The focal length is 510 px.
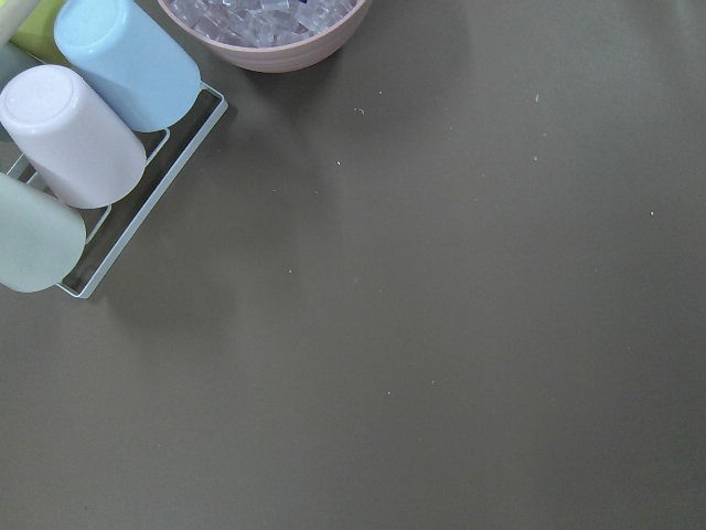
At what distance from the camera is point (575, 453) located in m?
0.429

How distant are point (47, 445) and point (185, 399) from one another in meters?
0.127

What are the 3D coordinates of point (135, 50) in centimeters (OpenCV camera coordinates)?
(-14.6, -14.5, 34.2)

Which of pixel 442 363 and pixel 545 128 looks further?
pixel 545 128

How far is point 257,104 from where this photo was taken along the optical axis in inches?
19.15

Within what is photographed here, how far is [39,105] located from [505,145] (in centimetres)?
36.9

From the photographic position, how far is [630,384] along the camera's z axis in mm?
435

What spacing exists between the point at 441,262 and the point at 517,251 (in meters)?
0.068

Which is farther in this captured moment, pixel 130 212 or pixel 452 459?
pixel 130 212

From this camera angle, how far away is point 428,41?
1.606ft

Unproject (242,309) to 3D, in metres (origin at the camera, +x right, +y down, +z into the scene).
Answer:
(-0.099, 0.037, 0.457)

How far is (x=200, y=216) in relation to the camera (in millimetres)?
472

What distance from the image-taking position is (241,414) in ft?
1.455

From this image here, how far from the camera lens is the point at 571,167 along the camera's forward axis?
466mm

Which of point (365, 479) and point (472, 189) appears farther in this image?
point (472, 189)

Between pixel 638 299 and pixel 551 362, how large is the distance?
0.095 metres

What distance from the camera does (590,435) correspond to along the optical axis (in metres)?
0.430

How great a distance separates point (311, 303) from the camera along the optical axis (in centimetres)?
45.6

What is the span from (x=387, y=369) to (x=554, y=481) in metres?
0.165

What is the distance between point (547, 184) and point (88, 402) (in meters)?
0.451

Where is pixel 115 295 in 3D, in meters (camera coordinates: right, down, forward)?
(-0.215, 0.025, 0.463)
